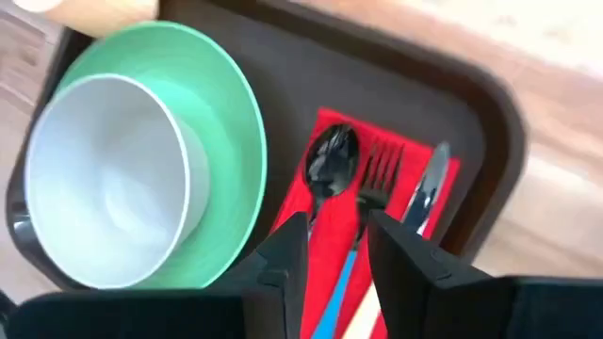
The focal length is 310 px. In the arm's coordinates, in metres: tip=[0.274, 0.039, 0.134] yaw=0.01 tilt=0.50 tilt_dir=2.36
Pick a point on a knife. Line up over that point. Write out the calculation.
Knife: pixel (429, 184)
Where the gripper would land: (383, 192)
Offset right in the image ≈ 0.033 m
Offset up in the image ≈ 0.008 m
Image right, in the arm's axes = (cos(yaw), sin(yaw)) = (cos(0.01), sin(0.01)) = (1.000, 0.010)
Image up, in the arm's axes = (-sin(yaw), cos(yaw)) = (-0.010, 1.000)
Move = offset right × image right + offset up × image up = 0.033 × (1.000, 0.010) + 0.008 × (-0.010, 1.000) = (0.033, 0.008) m
Goal = tip + move = (0.274, 0.039) + (0.033, 0.008) = (0.307, 0.047) m
Distance to move = √(0.033² + 0.008²) = 0.034 m
Lined up before the move (within 0.02 m)? 0.034 ≥ 0.02, so no
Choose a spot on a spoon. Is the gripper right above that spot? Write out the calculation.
Spoon: pixel (332, 161)
Where the gripper would land: (383, 192)
Offset right in the image ≈ -0.038 m
Offset up in the image ≈ 0.024 m
Image right, in the arm's axes = (cos(yaw), sin(yaw)) = (cos(0.01), sin(0.01)) = (1.000, 0.010)
Image up, in the arm's axes = (-sin(yaw), cos(yaw)) = (-0.010, 1.000)
Move = offset right × image right + offset up × image up = -0.038 × (1.000, 0.010) + 0.024 × (-0.010, 1.000) = (-0.038, 0.024) m
Goal = tip + move = (0.274, 0.039) + (-0.038, 0.024) = (0.236, 0.063) m
Distance to move = √((-0.038)² + 0.024²) = 0.045 m
Lined up (within 0.02 m)? 0.045 ≥ 0.02, so no
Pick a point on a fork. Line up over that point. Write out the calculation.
Fork: pixel (378, 174)
Where the gripper would land: (383, 192)
Offset right in the image ≈ -0.004 m
Offset up in the image ≈ 0.014 m
Image right, in the arm's axes = (cos(yaw), sin(yaw)) = (cos(0.01), sin(0.01)) = (1.000, 0.010)
Image up, in the arm's axes = (-sin(yaw), cos(yaw)) = (-0.010, 1.000)
Move = offset right × image right + offset up × image up = -0.004 × (1.000, 0.010) + 0.014 × (-0.010, 1.000) = (-0.004, 0.014) m
Goal = tip + move = (0.274, 0.039) + (-0.004, 0.014) = (0.270, 0.053) m
Distance to move = √((-0.004)² + 0.014²) = 0.015 m
Lined up before the move (within 0.02 m)? 0.015 < 0.02, so yes
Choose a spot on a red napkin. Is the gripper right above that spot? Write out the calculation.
Red napkin: pixel (324, 127)
Where the gripper would land: (383, 192)
Offset right in the image ≈ -0.048 m
Offset up in the image ≈ 0.053 m
Image right, in the arm's axes = (cos(yaw), sin(yaw)) = (cos(0.01), sin(0.01)) = (1.000, 0.010)
Image up, in the arm's axes = (-sin(yaw), cos(yaw)) = (-0.010, 1.000)
Move = offset right × image right + offset up × image up = -0.048 × (1.000, 0.010) + 0.053 × (-0.010, 1.000) = (-0.049, 0.053) m
Goal = tip + move = (0.274, 0.039) + (-0.049, 0.053) = (0.225, 0.092) m
Distance to move = √((-0.049)² + 0.053²) = 0.072 m
Lined up (within 0.02 m)? 0.072 ≥ 0.02, so no
